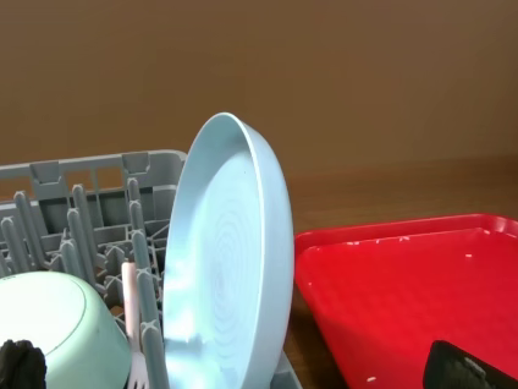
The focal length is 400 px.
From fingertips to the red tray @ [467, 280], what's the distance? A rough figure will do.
Close to 15in.

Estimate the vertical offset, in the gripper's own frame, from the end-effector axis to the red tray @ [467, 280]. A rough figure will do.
Move the gripper 6in down.

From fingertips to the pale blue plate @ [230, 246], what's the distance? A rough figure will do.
Close to 7in.

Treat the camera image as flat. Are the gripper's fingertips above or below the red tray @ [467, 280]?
In the camera image, the gripper's fingertips are below the red tray @ [467, 280].

